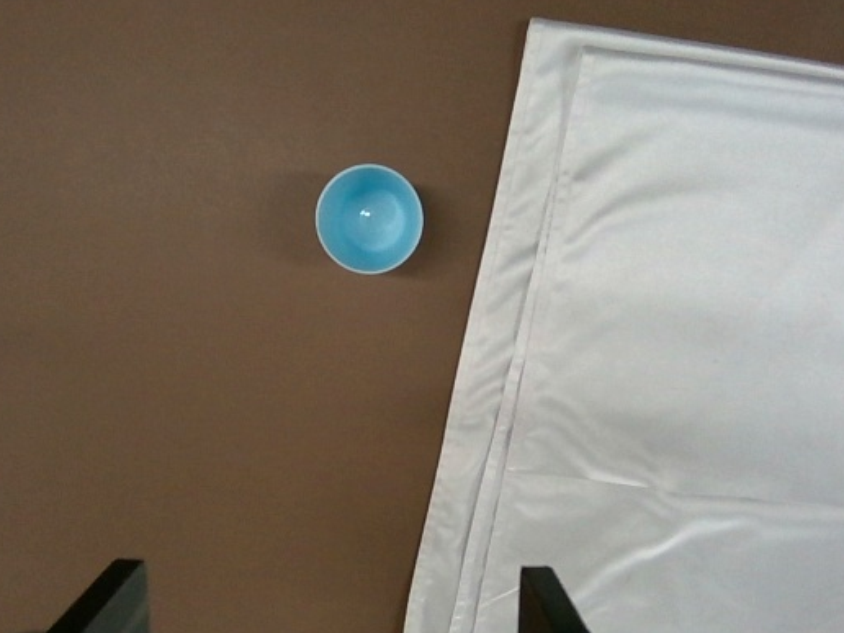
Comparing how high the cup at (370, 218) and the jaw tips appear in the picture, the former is higher.
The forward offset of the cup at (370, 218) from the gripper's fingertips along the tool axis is 38 centimetres.
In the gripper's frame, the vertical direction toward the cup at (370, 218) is up.
